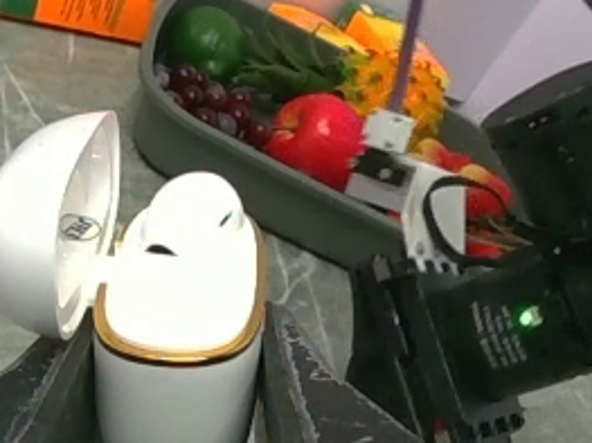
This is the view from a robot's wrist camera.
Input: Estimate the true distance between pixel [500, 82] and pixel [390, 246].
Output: 48.1 centimeters
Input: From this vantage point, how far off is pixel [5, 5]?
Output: 67.5 centimeters
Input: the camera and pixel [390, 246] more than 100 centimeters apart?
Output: nope
